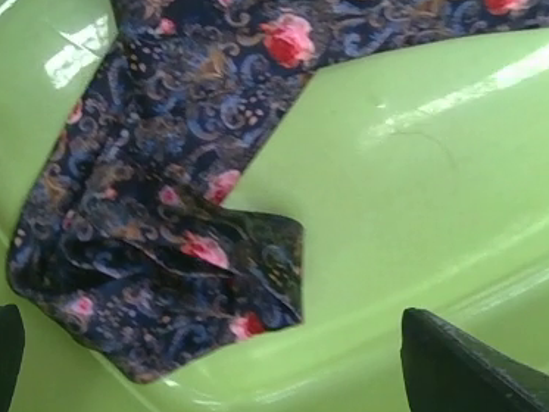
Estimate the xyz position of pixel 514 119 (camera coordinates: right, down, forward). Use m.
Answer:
(0.103, -0.037, 0.278)

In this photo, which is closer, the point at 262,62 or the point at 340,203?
the point at 262,62

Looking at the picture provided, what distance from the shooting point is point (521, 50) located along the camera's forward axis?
0.267 m

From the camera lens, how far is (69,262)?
0.807 feet

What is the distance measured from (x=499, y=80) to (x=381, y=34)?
0.207ft

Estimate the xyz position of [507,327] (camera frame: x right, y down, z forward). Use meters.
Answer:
(0.105, 0.055, 0.294)

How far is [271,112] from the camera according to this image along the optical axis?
248 millimetres

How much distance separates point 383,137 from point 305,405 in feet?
0.449

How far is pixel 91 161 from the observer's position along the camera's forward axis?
0.811ft

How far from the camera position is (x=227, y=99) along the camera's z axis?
23.8 centimetres

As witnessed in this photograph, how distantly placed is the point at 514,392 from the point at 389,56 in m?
0.192

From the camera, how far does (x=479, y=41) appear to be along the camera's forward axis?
0.264 m

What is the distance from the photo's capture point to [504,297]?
1.012ft

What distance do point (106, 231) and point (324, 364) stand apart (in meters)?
0.137

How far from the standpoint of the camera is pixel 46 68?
9.82 inches

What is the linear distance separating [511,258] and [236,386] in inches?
5.78

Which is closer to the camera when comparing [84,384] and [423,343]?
[423,343]

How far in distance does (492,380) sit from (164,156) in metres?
0.171

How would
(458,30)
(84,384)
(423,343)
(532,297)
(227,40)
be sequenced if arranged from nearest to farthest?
(423,343) < (227,40) < (458,30) < (84,384) < (532,297)

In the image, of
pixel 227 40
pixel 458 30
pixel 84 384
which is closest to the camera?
pixel 227 40

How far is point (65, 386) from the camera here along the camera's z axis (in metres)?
0.263

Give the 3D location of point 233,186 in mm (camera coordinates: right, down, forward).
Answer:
(-17, -8, 262)
